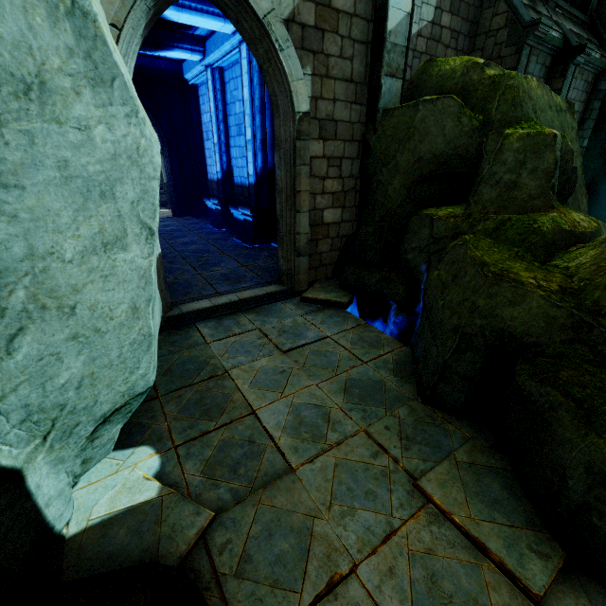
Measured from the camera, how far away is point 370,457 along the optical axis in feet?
10.4

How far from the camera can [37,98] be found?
1781 millimetres

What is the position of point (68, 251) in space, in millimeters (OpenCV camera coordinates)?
(-1594, -351, 2061)

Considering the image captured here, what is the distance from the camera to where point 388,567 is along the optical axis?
2.31m

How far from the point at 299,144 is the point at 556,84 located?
10218 millimetres

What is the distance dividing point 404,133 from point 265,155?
16.3ft

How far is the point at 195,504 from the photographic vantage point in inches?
104

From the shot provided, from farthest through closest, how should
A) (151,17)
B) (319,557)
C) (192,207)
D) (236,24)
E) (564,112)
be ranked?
(192,207), (564,112), (236,24), (151,17), (319,557)

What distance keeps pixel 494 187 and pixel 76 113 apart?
4.86 meters

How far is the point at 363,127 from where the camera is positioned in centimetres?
640

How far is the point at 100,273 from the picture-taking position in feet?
7.39

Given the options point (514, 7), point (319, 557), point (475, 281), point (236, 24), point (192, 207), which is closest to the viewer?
point (319, 557)

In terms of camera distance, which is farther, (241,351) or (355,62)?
(355,62)

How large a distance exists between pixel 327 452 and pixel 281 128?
5.38 meters

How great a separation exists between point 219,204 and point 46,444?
11.3m

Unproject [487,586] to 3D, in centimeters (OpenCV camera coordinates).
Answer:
(134, 207, 221)

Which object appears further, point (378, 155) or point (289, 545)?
point (378, 155)

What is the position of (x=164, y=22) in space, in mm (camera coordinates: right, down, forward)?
(-4113, -8325, 8984)

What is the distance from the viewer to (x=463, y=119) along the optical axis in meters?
5.45

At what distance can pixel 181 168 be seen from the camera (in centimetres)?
1465

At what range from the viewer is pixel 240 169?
11.2m

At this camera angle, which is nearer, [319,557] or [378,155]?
[319,557]

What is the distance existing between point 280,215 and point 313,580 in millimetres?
5598
